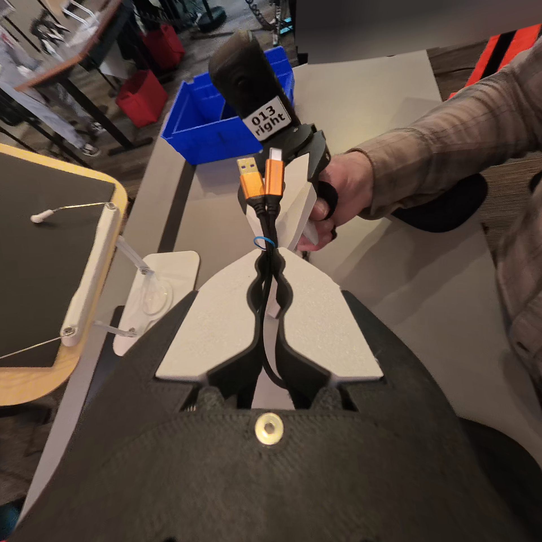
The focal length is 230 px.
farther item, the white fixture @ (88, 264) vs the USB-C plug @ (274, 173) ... The white fixture
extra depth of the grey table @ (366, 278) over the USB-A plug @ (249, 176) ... 22.8 centimetres
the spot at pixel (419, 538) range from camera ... 3.6 centimetres
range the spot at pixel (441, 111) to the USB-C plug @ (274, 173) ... 29.6 centimetres
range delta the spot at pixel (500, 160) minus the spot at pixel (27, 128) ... -331.1 centimetres
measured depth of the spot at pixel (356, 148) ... 26.7 centimetres
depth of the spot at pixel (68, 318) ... 27.7 centimetres
